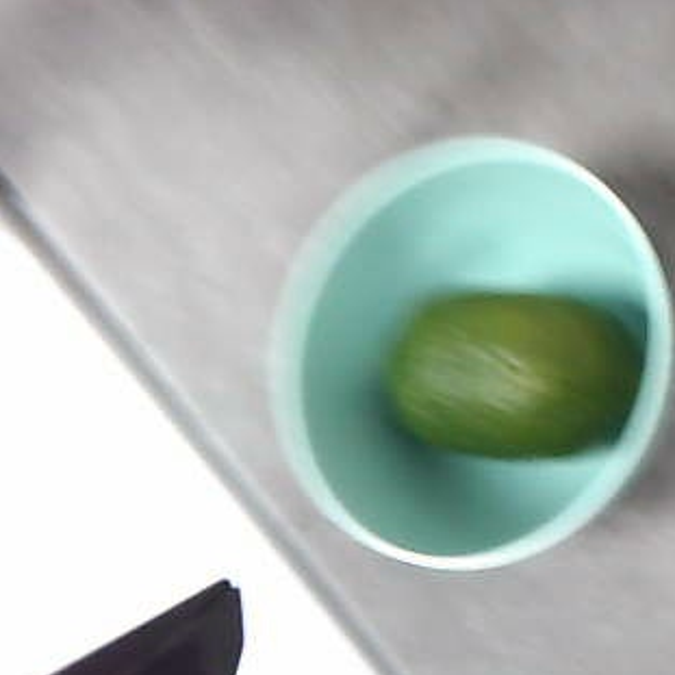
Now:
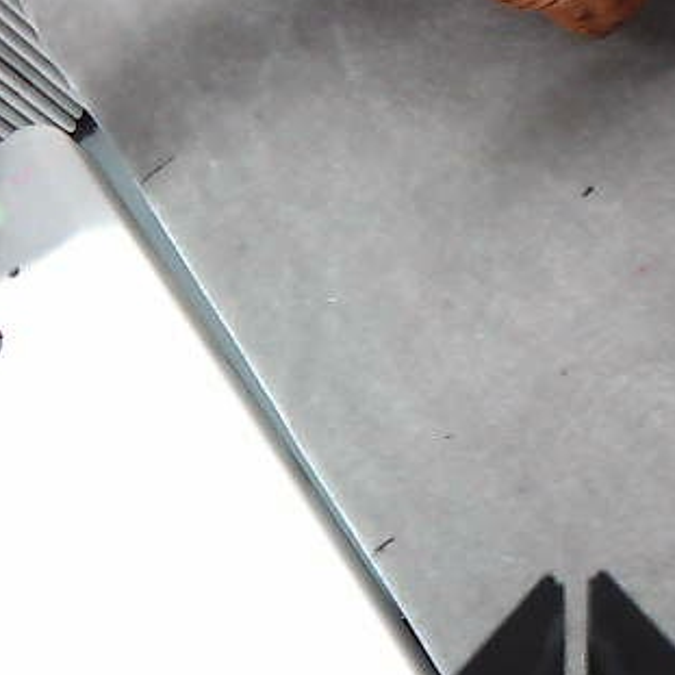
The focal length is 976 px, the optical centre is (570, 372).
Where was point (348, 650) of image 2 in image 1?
[282, 636]
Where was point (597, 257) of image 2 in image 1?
hidden
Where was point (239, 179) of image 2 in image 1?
[106, 162]
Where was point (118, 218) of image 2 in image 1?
[1, 227]
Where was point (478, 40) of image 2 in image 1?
out of view
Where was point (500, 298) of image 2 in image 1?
hidden
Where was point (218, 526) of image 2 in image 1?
[144, 529]
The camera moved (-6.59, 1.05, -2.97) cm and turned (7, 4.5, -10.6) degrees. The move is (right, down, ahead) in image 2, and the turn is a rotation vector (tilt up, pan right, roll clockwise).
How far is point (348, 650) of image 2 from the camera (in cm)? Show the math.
In image 1: (282, 636)
Lens distortion: small
Without the rotation = (282, 636) rotated by (-7, -4.5, 10.6) degrees = (125, 708)
Shift in x = 125 - 348 = -223 px
Pixels from centre = 125 - 570 = -445 px
Depth = (focal length × move right - pixels from centre × move ahead) / shift = (976 × (-6.59) - (-445) × (-2.97)) / (-223) = (-6431.84 - 1321.65) / (-223) = -7753.49 / (-223) = 34.8 cm
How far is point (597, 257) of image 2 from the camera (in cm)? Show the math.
In image 1: hidden, so can't triangulate
Depth by eye ≈ 37.6 cm
